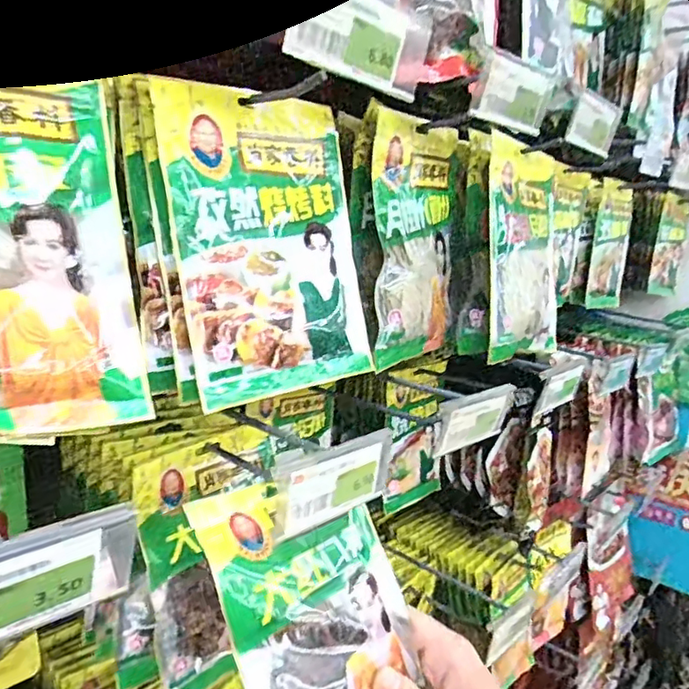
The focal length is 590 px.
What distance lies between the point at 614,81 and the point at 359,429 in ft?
1.847

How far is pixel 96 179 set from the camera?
0.314 metres

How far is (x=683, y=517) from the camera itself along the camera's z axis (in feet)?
3.817

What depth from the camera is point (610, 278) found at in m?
0.854

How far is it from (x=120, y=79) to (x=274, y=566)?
1.003 feet

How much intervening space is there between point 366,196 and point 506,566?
0.534 m

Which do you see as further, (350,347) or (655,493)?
(655,493)

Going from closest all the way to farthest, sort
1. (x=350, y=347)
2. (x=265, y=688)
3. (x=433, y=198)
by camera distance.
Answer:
(x=265, y=688)
(x=350, y=347)
(x=433, y=198)

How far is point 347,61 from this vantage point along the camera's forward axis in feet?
1.022

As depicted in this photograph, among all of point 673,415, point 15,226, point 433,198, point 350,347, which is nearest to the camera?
point 15,226

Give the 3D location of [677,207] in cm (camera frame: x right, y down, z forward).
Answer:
(57.2, -23.6, 100.8)

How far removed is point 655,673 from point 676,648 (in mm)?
67

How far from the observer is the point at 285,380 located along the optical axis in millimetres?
387

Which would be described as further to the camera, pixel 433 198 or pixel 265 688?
pixel 433 198

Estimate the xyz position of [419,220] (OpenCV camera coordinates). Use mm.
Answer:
(65, -106, 504)

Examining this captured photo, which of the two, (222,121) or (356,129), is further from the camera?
(356,129)

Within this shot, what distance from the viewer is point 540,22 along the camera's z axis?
51.8 cm

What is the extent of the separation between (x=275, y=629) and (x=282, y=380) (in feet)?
0.492

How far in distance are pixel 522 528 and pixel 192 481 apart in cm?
46.4

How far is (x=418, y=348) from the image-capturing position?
521 millimetres

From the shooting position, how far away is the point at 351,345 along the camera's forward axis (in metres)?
0.427

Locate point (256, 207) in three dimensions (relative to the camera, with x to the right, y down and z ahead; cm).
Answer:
(-5.6, -8.8, 37.5)

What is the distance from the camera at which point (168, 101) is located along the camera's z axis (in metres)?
0.342
